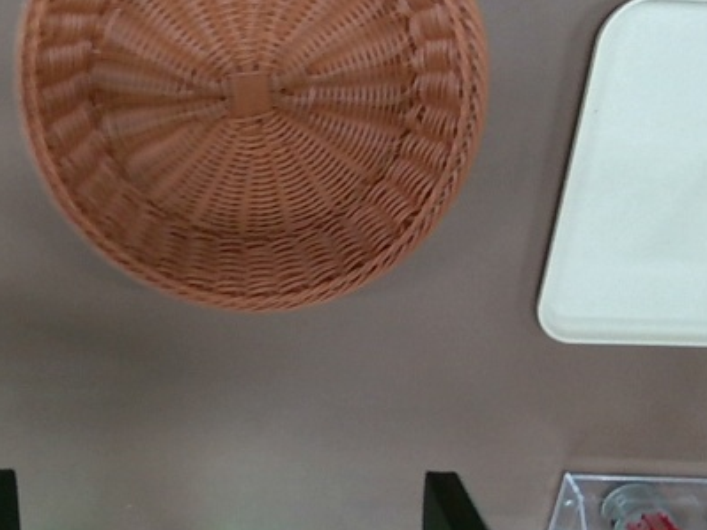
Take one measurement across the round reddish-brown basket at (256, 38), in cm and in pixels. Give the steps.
Actual span ≈ 28.6 cm
Edges: (20, 73), (486, 73)
Apparent span = 486 - 20 = 466 px
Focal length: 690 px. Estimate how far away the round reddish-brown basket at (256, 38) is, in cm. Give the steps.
Depth = focal length * actual span / apparent span = 690 * 28.6 / 466 = 42.3 cm
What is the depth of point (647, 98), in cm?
48.1
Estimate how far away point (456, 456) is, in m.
0.620
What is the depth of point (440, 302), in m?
0.553
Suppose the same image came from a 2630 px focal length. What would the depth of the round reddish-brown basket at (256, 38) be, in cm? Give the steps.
Depth = focal length * actual span / apparent span = 2630 * 28.6 / 466 = 161.4 cm
